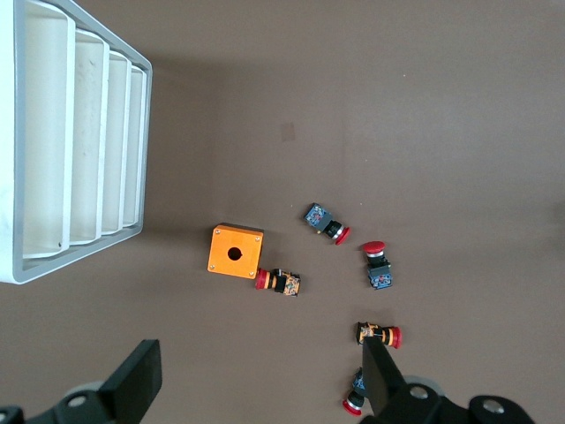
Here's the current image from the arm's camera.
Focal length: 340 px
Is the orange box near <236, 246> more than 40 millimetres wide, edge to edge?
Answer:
yes
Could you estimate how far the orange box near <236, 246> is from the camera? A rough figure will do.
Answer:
543 millimetres
